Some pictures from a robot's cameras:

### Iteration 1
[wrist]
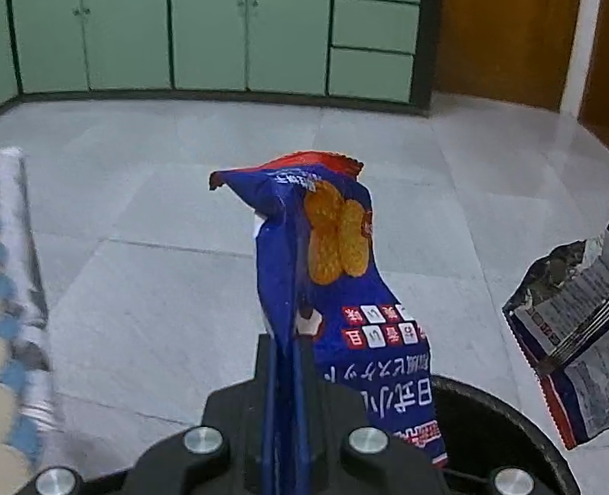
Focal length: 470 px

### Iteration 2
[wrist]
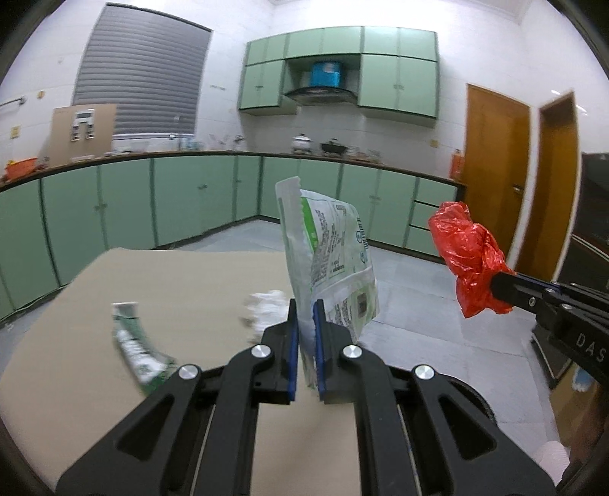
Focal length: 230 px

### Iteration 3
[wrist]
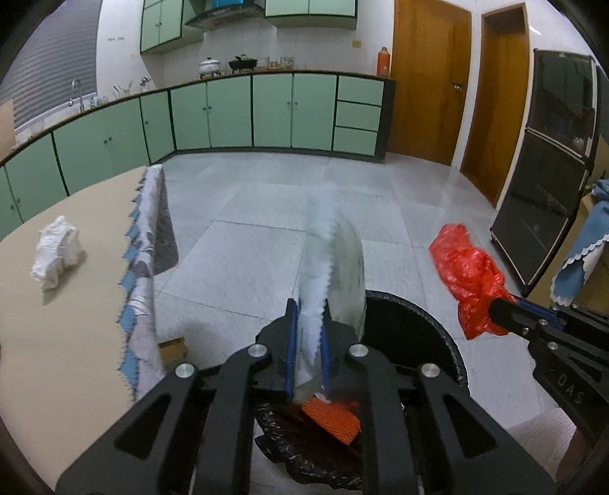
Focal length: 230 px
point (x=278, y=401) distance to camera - 0.064 m
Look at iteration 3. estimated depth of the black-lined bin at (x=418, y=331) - 0.362 m
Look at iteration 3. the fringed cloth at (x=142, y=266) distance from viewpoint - 0.144 m
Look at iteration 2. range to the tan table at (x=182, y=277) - 0.409 m
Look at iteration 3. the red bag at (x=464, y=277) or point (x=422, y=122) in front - The red bag at (x=464, y=277)
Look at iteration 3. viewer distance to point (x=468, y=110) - 1.772 m
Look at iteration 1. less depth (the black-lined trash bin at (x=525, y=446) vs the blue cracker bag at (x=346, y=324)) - The blue cracker bag
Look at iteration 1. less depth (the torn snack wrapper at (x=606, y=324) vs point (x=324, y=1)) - The torn snack wrapper at (x=606, y=324)
